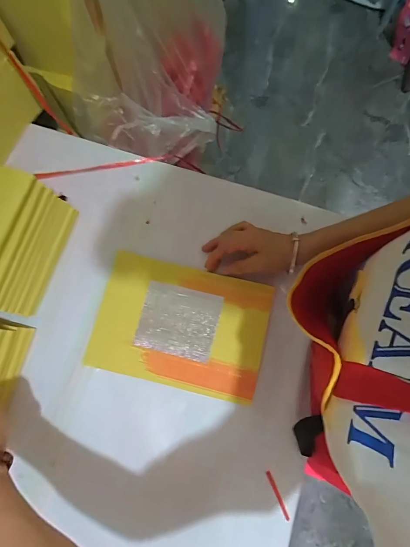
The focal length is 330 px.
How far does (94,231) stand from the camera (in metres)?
0.49

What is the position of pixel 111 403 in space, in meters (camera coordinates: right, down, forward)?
(-0.132, 0.183, 0.461)

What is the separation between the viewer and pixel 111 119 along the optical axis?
1.653ft

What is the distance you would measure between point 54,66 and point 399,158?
159.9 cm

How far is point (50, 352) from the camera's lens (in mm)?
461

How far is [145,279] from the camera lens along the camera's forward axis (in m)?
0.46

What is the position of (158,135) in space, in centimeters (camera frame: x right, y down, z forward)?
(-7.2, -21.3, 50.5)

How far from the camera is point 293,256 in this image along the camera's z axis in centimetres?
42.0

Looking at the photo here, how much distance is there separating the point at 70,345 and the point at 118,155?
0.31m

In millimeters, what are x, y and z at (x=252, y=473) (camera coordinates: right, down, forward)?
(61, 256, 418)

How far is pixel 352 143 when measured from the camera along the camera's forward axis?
154.8cm

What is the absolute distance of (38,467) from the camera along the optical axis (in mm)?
410

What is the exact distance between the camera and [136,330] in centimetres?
44.3

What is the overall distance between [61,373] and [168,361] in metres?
0.16

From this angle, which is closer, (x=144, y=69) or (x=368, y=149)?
(x=144, y=69)

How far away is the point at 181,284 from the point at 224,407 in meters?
0.18

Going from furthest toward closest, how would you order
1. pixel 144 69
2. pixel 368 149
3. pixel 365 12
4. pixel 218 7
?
pixel 365 12 > pixel 368 149 > pixel 218 7 > pixel 144 69

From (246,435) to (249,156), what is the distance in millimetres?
1348

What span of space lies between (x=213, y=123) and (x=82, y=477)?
1.826 ft

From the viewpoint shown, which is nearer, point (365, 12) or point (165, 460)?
point (165, 460)

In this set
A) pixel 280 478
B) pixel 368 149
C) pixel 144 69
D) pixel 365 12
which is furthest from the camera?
pixel 365 12

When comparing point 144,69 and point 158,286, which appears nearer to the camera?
point 158,286

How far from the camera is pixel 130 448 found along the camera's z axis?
1.406ft
